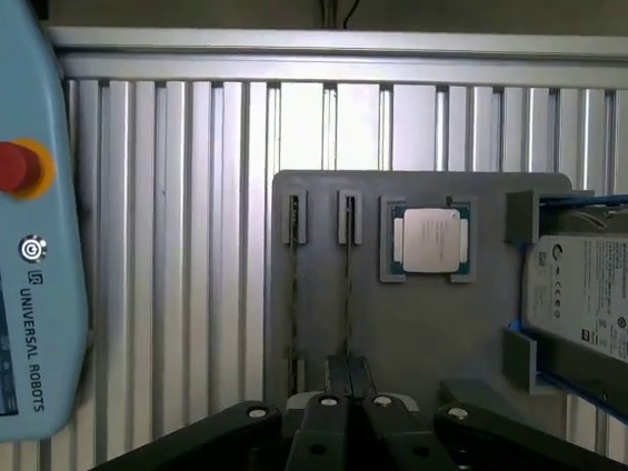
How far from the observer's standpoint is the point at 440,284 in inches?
11.89

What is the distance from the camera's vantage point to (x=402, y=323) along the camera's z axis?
11.89 inches

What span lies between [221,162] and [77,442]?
225 mm

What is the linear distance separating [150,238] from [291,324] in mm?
117

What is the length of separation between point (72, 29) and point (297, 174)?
0.626 feet

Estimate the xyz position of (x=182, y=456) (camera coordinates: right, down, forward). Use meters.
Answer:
(-0.025, 0.042, 0.083)

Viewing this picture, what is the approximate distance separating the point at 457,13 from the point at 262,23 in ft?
1.683

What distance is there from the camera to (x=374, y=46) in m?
0.306

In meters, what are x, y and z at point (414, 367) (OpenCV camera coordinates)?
(0.069, 0.091, 0.302)

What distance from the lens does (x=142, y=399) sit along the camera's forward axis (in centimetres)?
30.9

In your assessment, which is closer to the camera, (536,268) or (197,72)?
(536,268)

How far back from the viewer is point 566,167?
310 mm

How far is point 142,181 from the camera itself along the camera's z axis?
0.309 metres

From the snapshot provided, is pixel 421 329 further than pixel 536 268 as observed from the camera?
Yes

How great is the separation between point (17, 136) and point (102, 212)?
0.073 m

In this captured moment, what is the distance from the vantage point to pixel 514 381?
28.7 centimetres

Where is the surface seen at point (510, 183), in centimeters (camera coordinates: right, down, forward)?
(13.6, -3.6, 30.2)

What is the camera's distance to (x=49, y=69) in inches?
10.47

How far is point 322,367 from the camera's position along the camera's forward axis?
11.87 inches

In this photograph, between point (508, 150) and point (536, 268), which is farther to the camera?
point (508, 150)

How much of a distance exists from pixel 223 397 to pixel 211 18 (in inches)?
43.73
